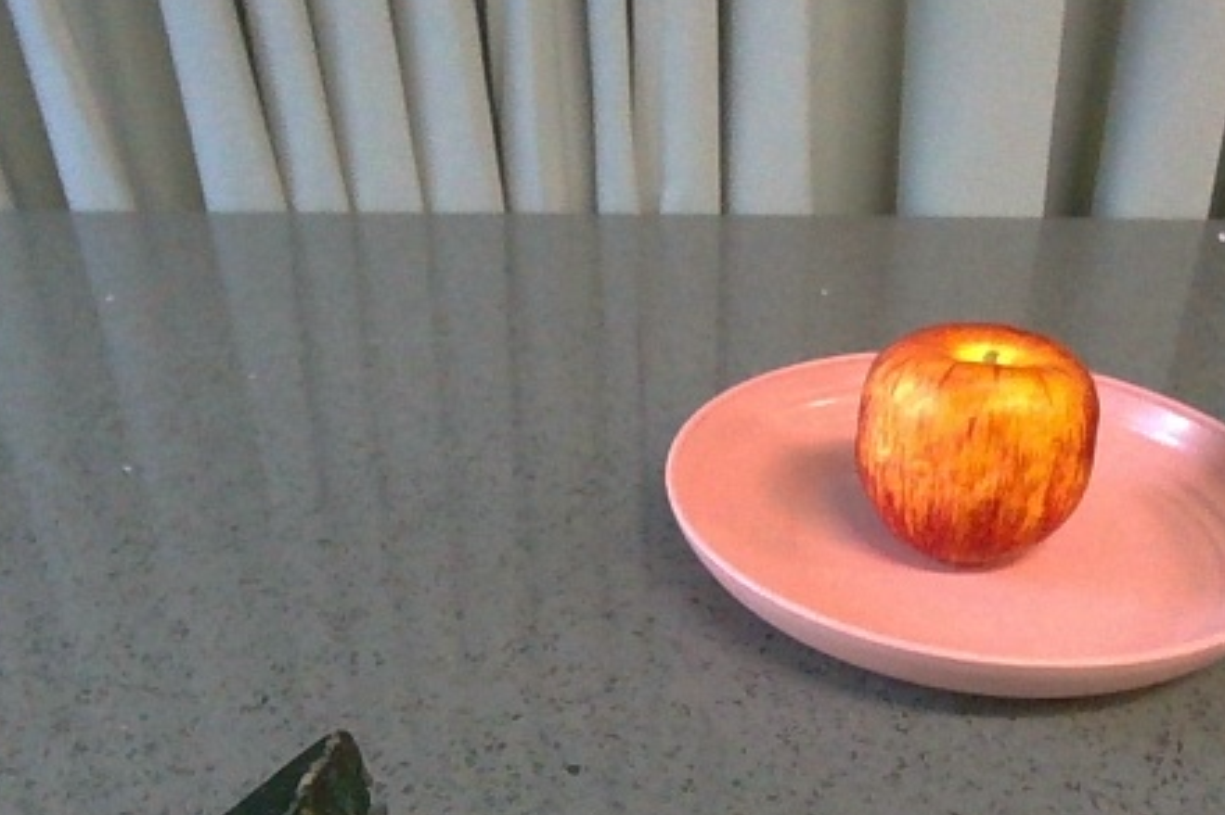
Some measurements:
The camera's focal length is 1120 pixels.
<question>How much distance lies between the apple located at x=973, y=443 and the plate located at x=1159, y=596, point to point?
1: 43 millimetres
2: 78 millimetres</question>
<answer>2: 78 millimetres</answer>
<question>Tell me if the apple located at x=973, y=443 is wider than 30 millimetres.
1: No
2: Yes</question>
<answer>2: Yes</answer>
